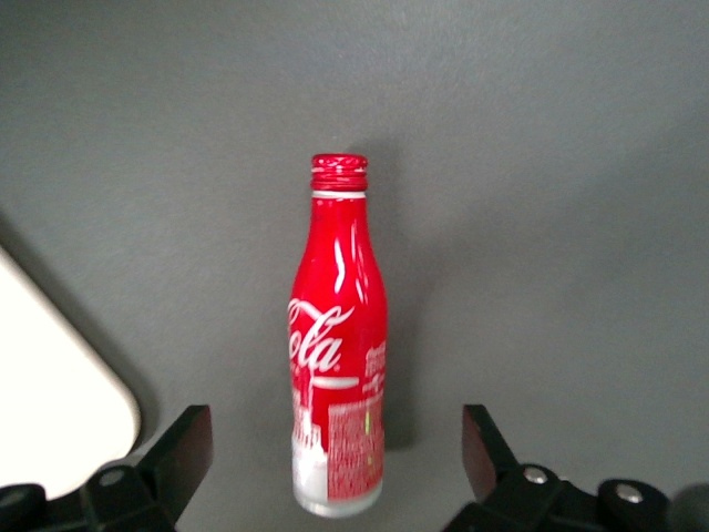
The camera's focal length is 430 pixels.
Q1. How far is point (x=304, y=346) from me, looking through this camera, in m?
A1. 0.191 metres

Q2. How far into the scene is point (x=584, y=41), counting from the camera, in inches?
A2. 8.5 inches

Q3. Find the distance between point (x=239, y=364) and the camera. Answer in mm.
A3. 253 millimetres

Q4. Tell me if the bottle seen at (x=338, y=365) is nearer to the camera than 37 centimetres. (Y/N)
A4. Y

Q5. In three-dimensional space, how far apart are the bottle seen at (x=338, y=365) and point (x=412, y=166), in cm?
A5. 11.2 centimetres

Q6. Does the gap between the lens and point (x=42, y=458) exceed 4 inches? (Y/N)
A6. Y

